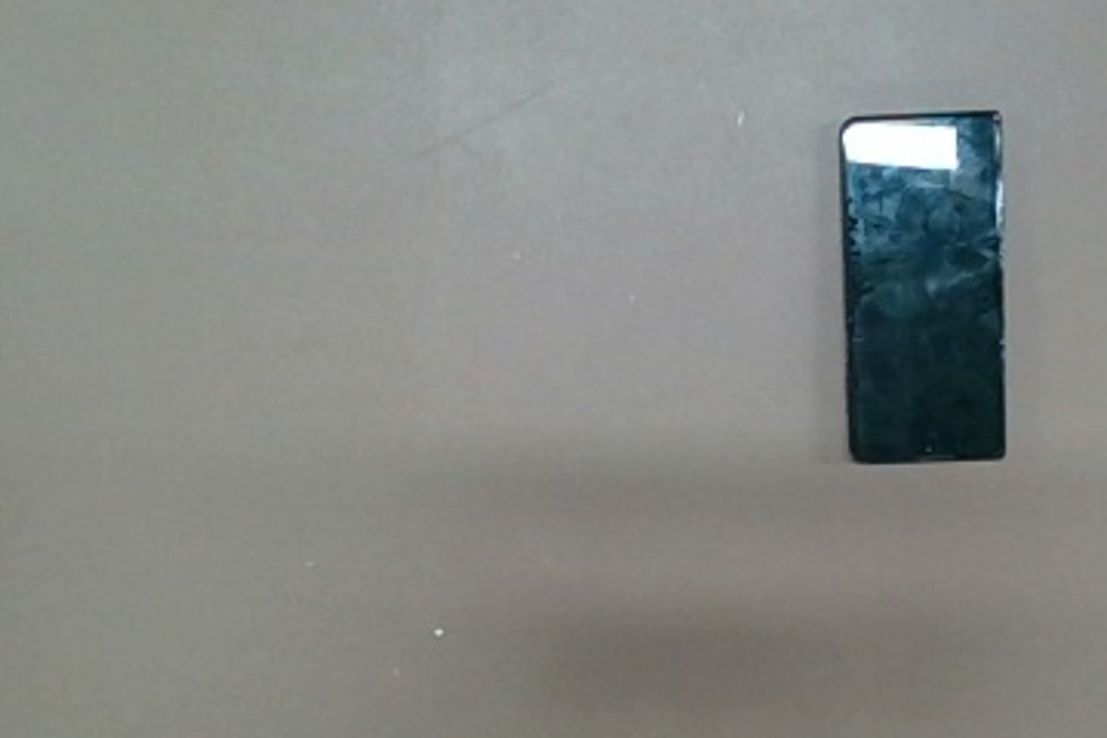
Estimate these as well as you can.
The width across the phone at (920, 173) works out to 70 mm.
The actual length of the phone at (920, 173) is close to 156 mm.
